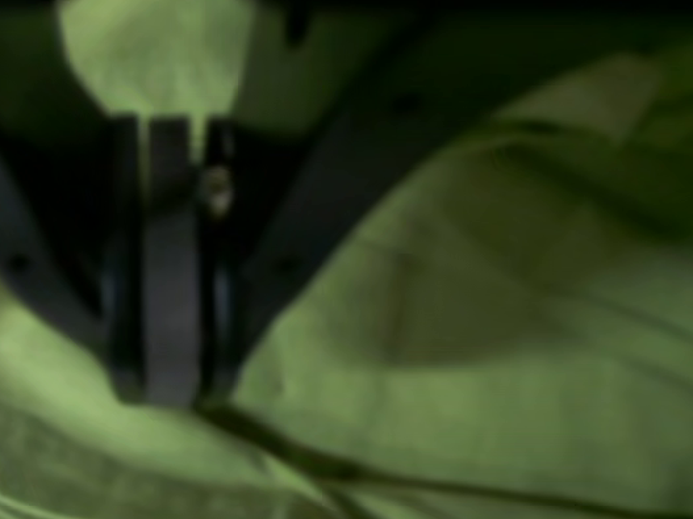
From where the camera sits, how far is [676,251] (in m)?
0.198

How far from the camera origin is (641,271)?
0.195 m

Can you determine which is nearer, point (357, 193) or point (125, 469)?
point (357, 193)

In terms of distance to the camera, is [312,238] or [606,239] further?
[606,239]

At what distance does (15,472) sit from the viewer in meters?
0.147

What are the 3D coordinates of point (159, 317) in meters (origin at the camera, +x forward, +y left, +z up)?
(0.092, 0.024, -0.008)

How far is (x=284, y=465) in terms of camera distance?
16.5 cm

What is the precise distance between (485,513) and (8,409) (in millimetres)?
115

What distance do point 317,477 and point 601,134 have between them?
0.354 feet

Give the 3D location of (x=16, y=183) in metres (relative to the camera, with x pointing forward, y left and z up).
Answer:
(0.065, 0.032, 0.008)

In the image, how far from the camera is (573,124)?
0.632 ft

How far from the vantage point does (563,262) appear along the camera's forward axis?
193mm

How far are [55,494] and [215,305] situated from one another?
87 millimetres

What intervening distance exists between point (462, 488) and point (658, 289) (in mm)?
66

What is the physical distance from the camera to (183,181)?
0.095 m

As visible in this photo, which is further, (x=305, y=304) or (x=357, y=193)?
(x=305, y=304)

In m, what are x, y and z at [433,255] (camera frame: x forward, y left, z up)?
(0.184, -0.021, 0.001)

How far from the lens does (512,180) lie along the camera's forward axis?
0.193m

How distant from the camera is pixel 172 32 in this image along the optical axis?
0.575ft
